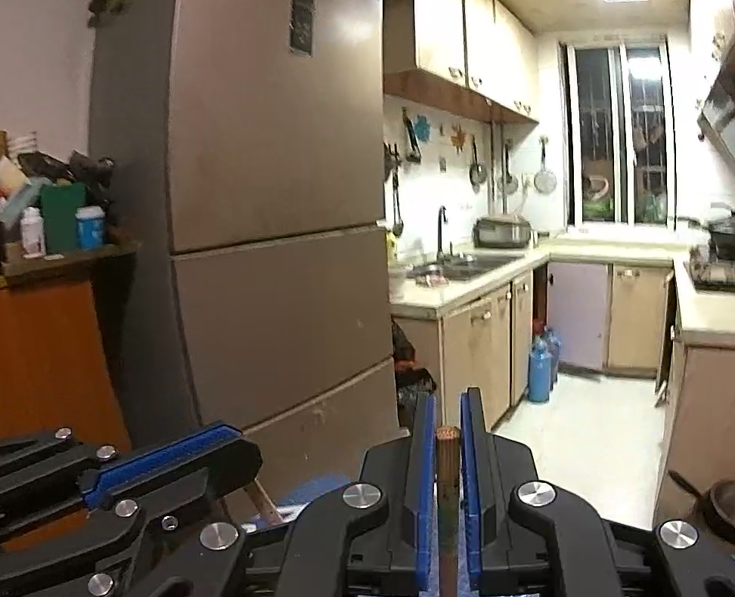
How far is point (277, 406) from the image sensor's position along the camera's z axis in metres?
0.917

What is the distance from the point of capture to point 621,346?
2.501 m

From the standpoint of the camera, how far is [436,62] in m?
1.694

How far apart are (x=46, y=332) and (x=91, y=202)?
0.277 m

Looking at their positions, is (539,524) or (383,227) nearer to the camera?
(539,524)

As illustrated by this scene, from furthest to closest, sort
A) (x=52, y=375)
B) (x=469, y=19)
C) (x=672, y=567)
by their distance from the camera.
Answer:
(x=469, y=19)
(x=52, y=375)
(x=672, y=567)

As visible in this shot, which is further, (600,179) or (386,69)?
(600,179)

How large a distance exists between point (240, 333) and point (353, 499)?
79.6 centimetres

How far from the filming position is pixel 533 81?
2.713m

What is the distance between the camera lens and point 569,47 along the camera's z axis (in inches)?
107.38

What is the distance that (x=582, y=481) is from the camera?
1672 mm

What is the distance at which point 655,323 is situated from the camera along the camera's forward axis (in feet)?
7.585

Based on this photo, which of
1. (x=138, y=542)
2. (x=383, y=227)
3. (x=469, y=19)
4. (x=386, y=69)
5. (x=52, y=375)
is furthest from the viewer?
(x=469, y=19)

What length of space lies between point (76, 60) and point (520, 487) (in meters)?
1.428

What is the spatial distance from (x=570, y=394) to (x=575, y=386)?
112mm

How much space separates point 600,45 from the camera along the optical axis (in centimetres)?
259.1

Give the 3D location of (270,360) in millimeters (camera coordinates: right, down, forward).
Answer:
(-192, 121, 897)

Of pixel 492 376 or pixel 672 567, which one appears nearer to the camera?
pixel 672 567

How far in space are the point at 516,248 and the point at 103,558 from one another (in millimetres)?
2953

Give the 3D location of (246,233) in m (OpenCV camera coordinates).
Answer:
(-0.223, -0.115, 0.829)

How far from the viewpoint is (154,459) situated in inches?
5.23

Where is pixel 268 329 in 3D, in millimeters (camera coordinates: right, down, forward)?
(-192, 61, 889)

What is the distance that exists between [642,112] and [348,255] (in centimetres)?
270.1
